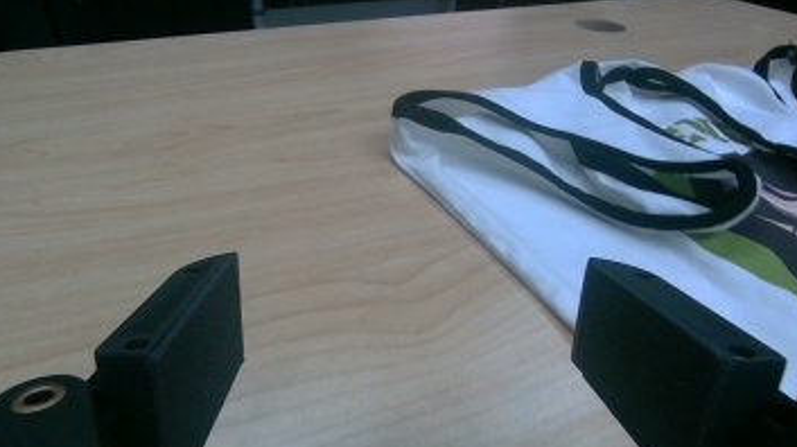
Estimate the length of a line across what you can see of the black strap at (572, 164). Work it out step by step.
Physical size ~ 14.2 cm
Edges: (425, 128), (749, 208)
Apparent size = sqrt((749 - 425)**2 + (208 - 128)**2) = 334 px
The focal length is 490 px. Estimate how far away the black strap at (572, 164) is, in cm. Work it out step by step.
Depth = focal length * physical size / apparent size = 490 * 14.2 / 334 = 20.8 cm
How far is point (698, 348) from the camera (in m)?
0.068
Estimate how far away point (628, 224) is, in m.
0.210
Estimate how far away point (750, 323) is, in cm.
17.3
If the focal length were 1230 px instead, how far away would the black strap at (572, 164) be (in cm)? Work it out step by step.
Depth = focal length * physical size / apparent size = 1230 * 14.2 / 334 = 52.3 cm
